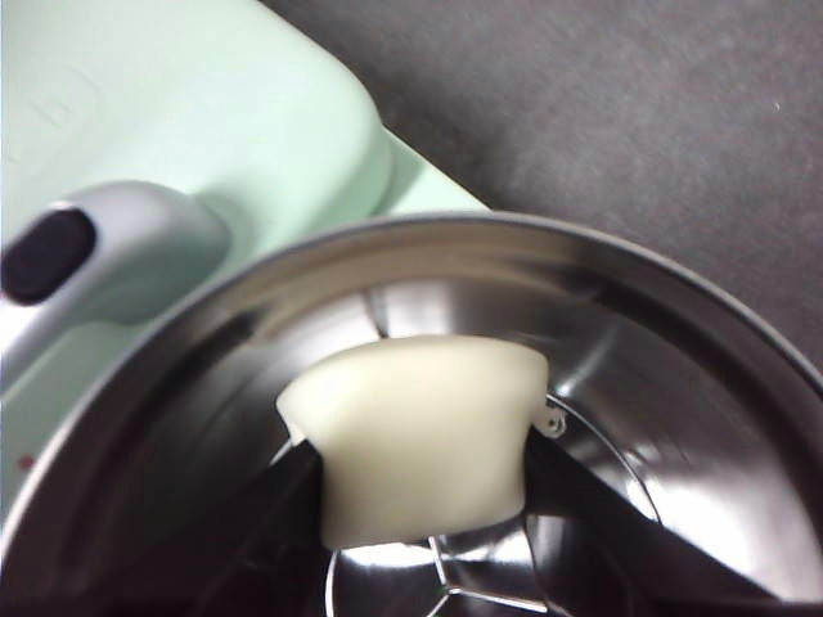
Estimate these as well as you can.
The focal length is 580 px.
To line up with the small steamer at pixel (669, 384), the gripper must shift right.
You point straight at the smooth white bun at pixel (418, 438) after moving 0.002 metres to the left and 0.016 metres up.
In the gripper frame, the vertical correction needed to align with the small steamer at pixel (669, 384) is 0.020 metres up.
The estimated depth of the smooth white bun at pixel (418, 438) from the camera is 0.098 metres.
